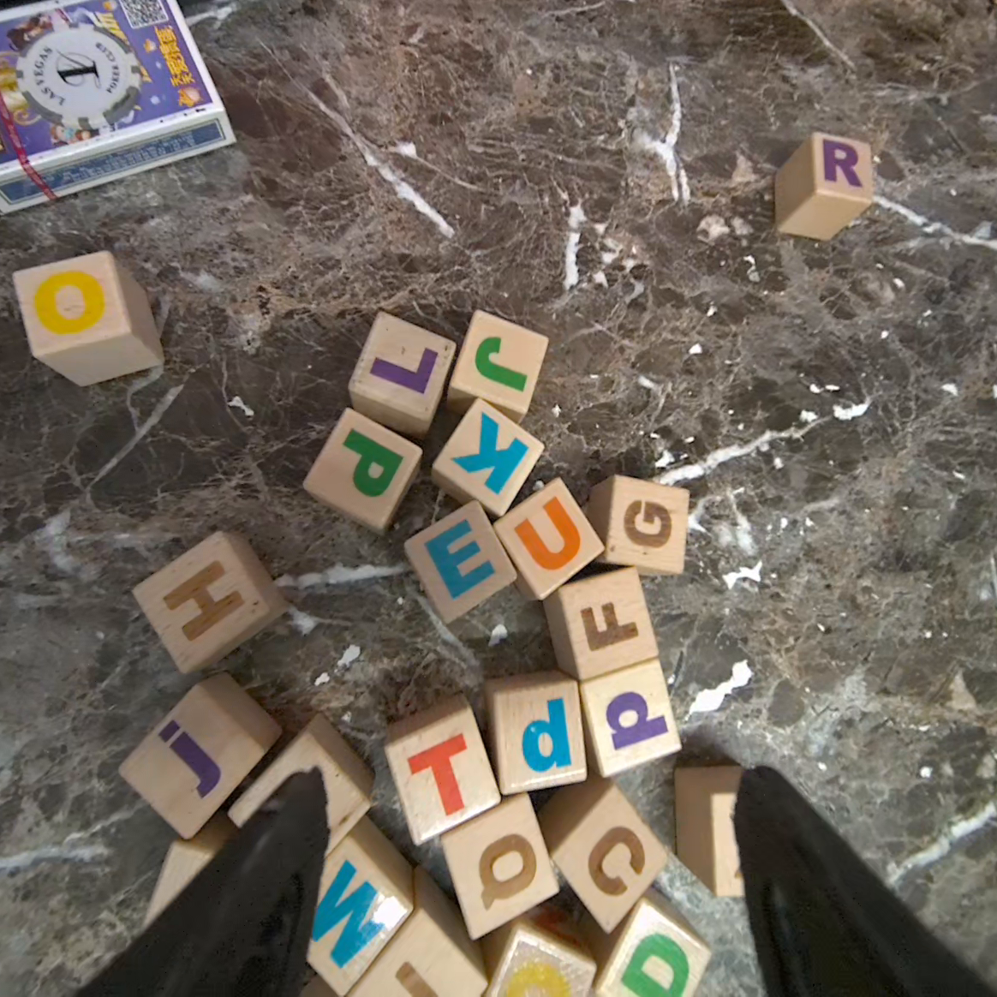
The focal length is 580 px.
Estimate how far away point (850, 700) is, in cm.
24.1
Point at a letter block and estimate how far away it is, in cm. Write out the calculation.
Position in the image: (208, 742)
Endpoints: (165, 717), (237, 786)
Apparent size = sqrt((237 - 165)^2 + (786 - 717)^2) = 100 px
Actual size: about 2.9 cm
Depth = focal length * actual size / apparent size = 580 * 2.9 / 100 = 16.8 cm
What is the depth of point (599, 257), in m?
0.259
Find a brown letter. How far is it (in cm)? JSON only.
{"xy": [619, 838], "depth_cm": 18.5}
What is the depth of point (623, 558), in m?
0.204
